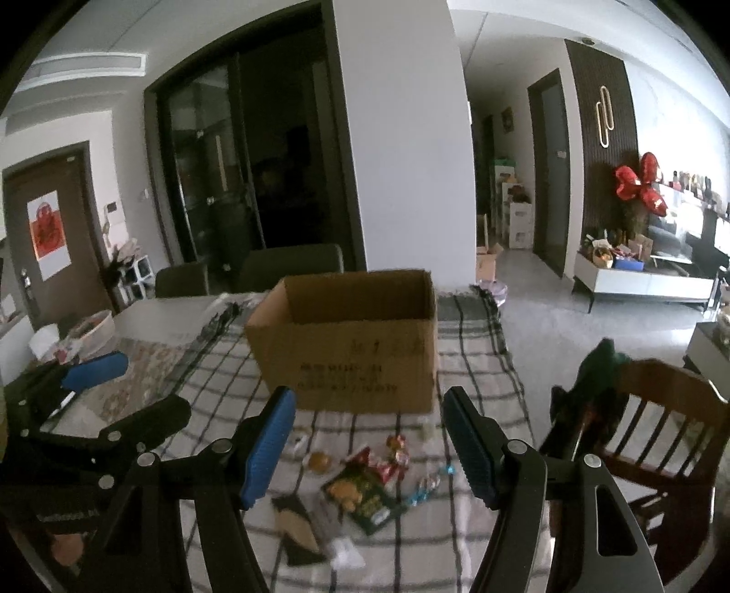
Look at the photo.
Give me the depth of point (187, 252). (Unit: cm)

184.0 cm

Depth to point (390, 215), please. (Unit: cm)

139.7 cm

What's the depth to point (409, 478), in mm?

282 mm

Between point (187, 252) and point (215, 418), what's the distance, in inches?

78.0 in

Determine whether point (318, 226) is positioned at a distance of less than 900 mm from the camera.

no

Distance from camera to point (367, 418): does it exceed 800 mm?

no

